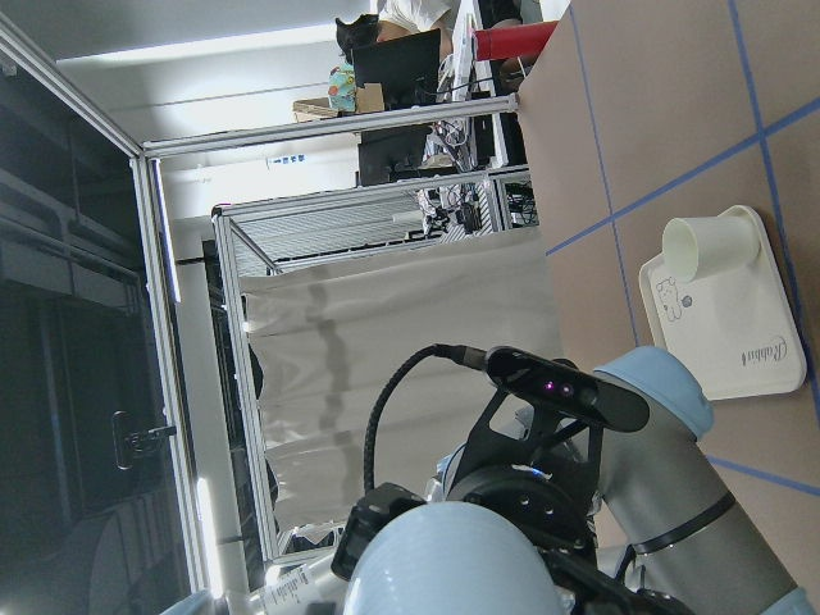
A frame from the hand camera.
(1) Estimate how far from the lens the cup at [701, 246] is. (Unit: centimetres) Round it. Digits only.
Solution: 65
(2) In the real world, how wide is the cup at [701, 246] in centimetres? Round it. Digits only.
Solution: 7
